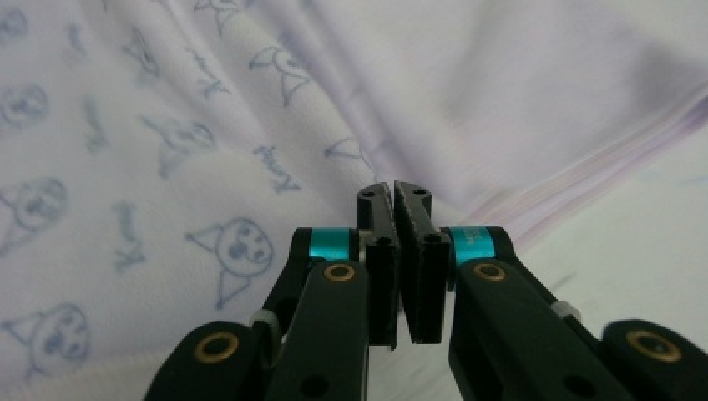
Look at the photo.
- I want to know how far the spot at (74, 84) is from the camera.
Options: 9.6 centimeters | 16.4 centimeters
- 16.4 centimeters
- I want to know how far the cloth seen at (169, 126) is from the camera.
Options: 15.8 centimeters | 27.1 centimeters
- 15.8 centimeters
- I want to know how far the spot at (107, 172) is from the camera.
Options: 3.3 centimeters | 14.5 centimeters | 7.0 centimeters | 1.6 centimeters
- 14.5 centimeters
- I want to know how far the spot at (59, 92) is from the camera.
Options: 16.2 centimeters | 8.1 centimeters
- 16.2 centimeters
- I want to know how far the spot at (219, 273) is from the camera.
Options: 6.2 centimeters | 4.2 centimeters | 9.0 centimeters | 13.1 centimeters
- 13.1 centimeters
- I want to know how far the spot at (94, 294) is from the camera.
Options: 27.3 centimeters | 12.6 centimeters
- 12.6 centimeters
